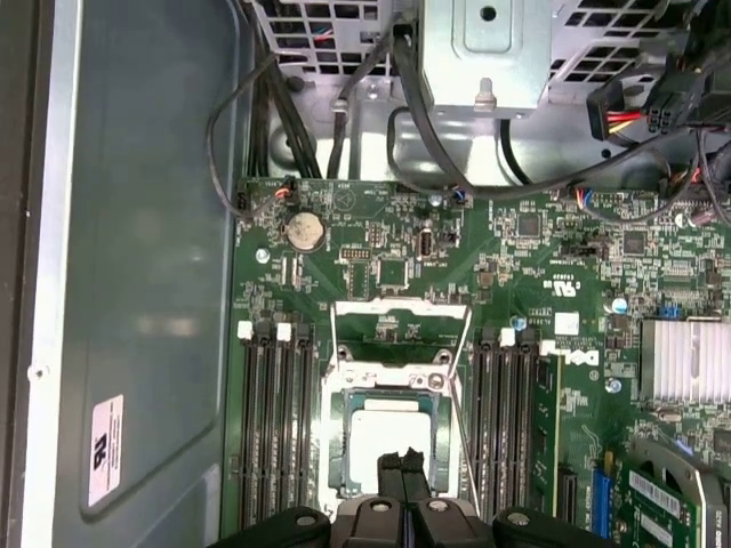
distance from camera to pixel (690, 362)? 235 mm.
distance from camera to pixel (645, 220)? 240 mm.
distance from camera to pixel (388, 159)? 259 mm.
